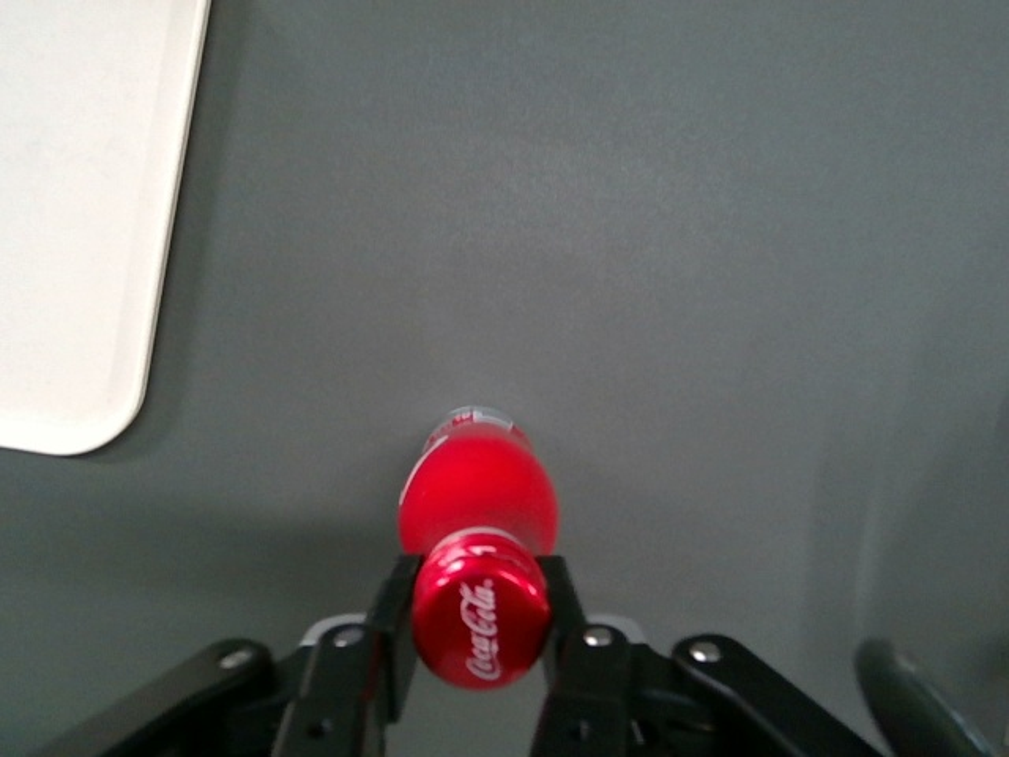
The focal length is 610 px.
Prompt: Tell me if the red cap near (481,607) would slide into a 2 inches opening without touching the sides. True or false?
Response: true

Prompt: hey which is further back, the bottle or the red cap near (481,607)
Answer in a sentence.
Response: The bottle is more distant.

